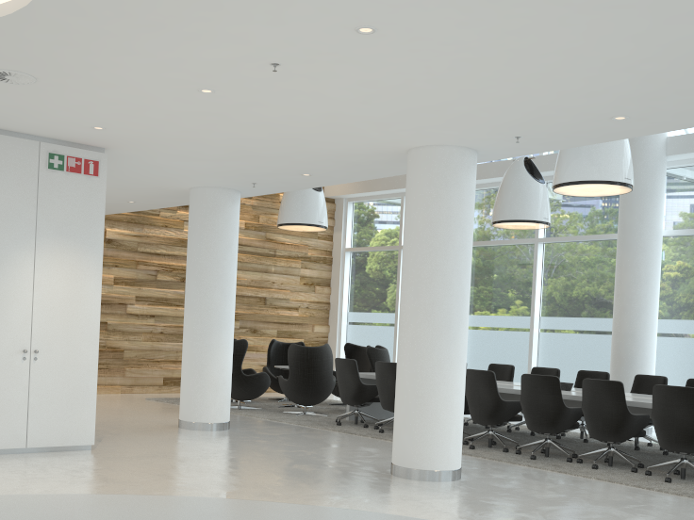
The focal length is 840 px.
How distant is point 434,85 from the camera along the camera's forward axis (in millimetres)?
6065

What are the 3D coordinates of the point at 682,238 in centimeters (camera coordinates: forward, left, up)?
(1359, -526, 31)

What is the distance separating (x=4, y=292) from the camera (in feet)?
25.6

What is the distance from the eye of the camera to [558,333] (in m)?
15.0

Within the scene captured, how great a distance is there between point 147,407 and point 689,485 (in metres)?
8.04

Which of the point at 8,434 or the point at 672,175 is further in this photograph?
the point at 672,175

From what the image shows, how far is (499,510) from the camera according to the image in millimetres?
6487

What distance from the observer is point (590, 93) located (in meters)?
6.14

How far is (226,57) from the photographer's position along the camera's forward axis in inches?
221

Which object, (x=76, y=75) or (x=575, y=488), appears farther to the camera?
(x=575, y=488)

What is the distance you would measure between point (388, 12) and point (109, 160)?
17.3 ft

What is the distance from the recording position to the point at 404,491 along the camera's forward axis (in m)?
7.05

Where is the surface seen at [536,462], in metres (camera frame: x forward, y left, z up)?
(9.19, -2.09, -2.23)

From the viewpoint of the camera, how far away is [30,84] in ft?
20.9

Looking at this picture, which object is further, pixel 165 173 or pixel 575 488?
pixel 165 173

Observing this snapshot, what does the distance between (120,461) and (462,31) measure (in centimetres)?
507

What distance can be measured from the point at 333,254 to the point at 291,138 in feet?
35.6

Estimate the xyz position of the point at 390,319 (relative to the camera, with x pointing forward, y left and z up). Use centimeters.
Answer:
(1768, -92, -127)

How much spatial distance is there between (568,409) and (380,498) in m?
3.47

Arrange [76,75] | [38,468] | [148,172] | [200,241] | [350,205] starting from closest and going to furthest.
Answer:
[76,75] < [38,468] < [148,172] < [200,241] < [350,205]

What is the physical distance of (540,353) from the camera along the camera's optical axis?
1518 centimetres

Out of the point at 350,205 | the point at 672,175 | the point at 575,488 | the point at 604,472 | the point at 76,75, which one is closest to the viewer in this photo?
the point at 76,75

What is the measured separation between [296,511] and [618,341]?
1244 cm
